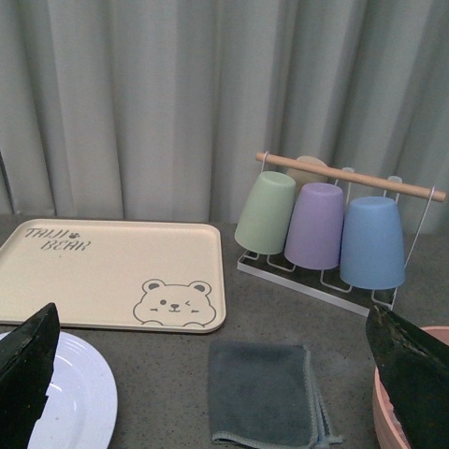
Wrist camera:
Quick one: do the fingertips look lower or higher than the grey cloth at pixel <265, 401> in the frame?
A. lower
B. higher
B.
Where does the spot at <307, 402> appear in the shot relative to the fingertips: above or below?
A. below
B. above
A.
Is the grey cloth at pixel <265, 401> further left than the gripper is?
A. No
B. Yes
A.
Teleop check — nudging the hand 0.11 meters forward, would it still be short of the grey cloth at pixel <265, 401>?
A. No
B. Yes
B.
